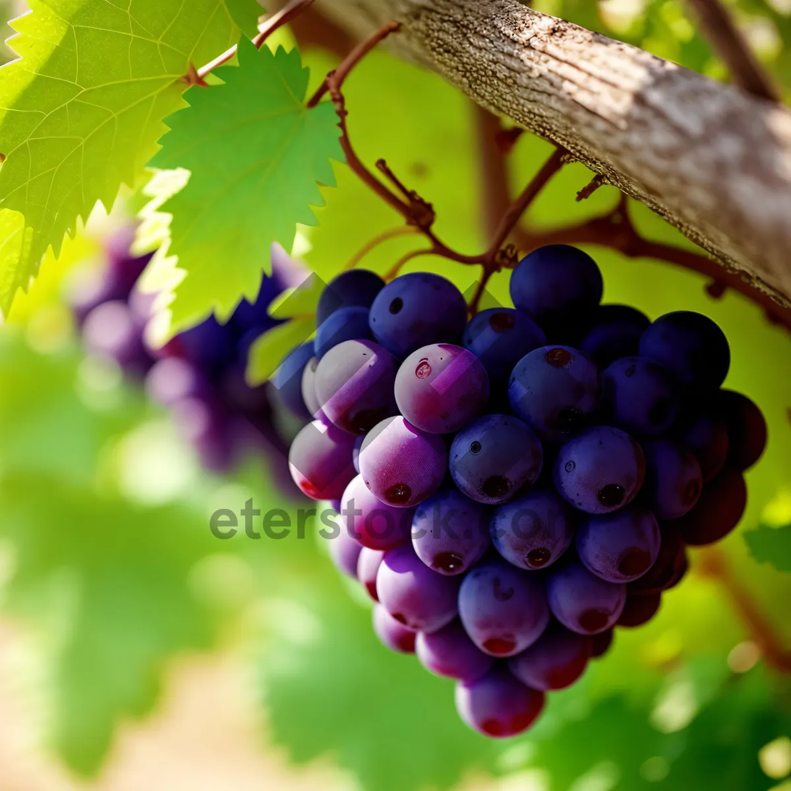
**Question:** Estimate the distance between the camera and the green grape leaf at pixel column 242, row 178. (Unit: centimeters) Tell me briefly.
**Answer:** Close to 26.0 cm.

**Question:** Estimate the distance between the camera and the single grape at pixel column 502, row 608. (Unit: centimeters) Tell me briefly.
**Answer:** Close to 23.6 cm.

**Question:** Estimate the distance between the camera and the grape cluster at pixel column 513, row 467. (Unit: centimeters) Tell me briefly.
**Answer:** Close to 22.5 cm.

**Question:** Estimate the distance between the camera and the purple grape at pixel column 418, row 313. (Unit: centimeters) Tell me briefly.
**Answer:** Close to 23.5 cm.

